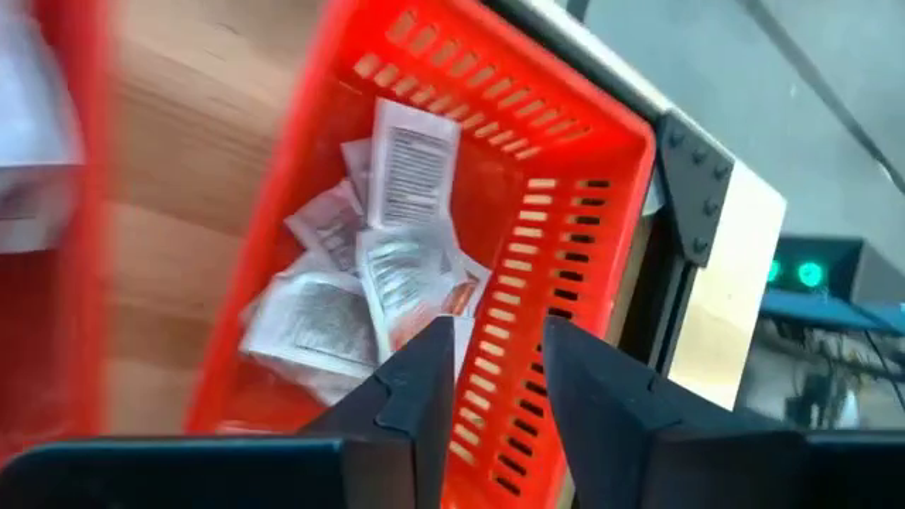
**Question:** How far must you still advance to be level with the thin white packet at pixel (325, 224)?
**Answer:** 5.2 cm

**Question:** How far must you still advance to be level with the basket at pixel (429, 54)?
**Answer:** 5.2 cm

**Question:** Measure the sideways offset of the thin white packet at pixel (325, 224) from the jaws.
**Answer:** 5.6 cm left

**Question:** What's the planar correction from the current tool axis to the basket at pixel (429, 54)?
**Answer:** 2.0 cm left, 6.4 cm up

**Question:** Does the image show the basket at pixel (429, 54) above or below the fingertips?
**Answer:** above

